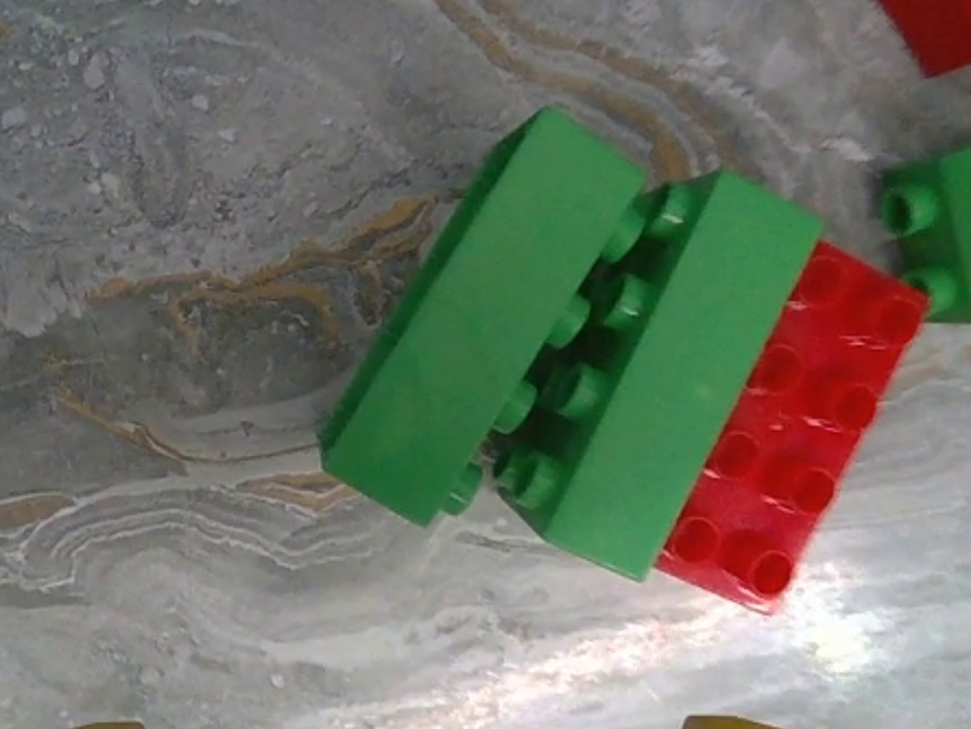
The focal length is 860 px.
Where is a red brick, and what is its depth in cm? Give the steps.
Location: (793, 435)
Edges: (712, 590), (876, 270)
Size in the image = √((876 - 712)² + (590 - 270)²) = 360 px
Real size ≈ 6.3 cm
Depth = focal length × real size / size in the image = 860 × 6.3 / 360 = 15.1 cm
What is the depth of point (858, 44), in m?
0.160
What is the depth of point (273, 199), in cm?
15.3
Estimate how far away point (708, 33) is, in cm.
15.7
